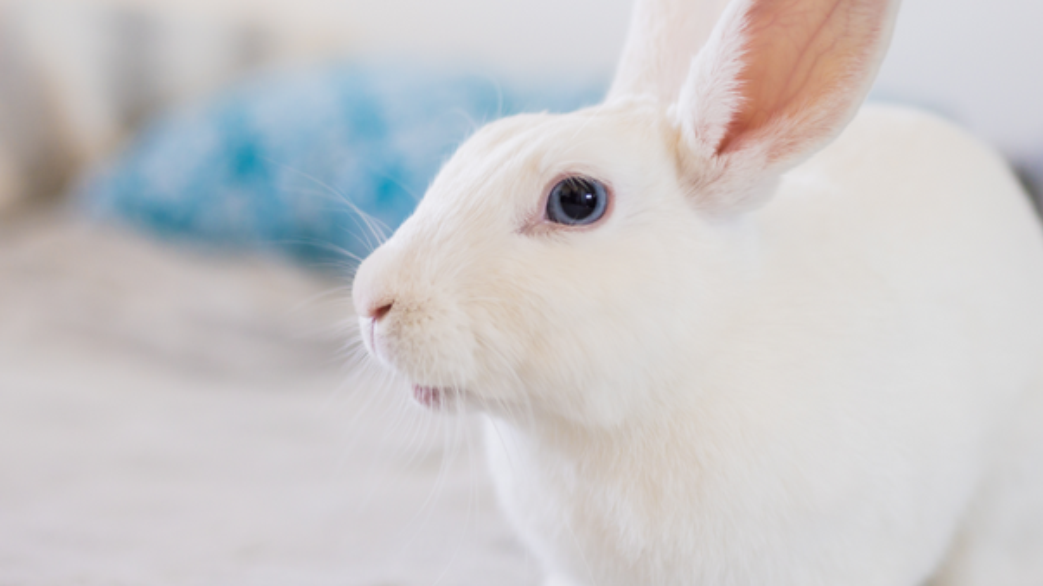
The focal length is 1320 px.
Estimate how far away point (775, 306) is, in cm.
44.2
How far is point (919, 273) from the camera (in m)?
0.476
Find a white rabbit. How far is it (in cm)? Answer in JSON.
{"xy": [749, 353], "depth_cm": 43.2}
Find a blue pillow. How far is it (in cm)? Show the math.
Pixel: (308, 158)
Edge pixels: (85, 206), (599, 90)
Span in the image = sqrt((599 - 85)**2 + (206 - 90)**2) = 527 px
True span ~ 45.2 cm
Depth = focal length * true span / span in the image = 1320 * 45.2 / 527 = 113.2 cm
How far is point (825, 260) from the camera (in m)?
0.459
